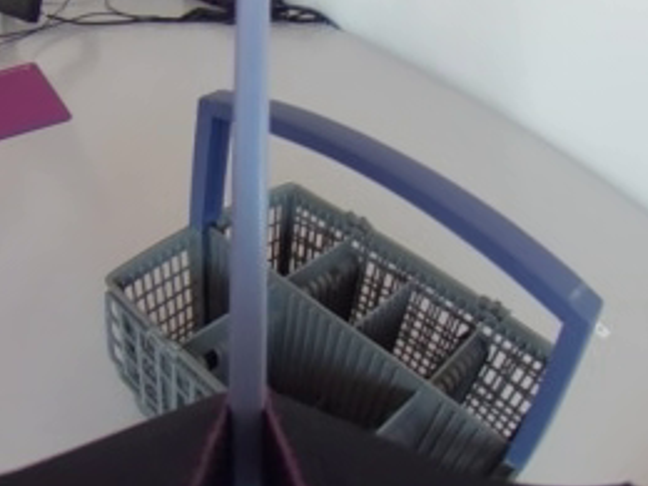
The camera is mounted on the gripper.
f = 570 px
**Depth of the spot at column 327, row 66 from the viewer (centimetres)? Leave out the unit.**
88.7

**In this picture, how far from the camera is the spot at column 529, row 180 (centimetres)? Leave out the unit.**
67.1

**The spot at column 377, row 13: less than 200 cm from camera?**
Yes

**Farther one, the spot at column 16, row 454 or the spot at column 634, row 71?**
spot at column 634, row 71

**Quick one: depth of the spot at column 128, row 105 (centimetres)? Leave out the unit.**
70.8

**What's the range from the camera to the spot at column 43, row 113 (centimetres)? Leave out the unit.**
67.4

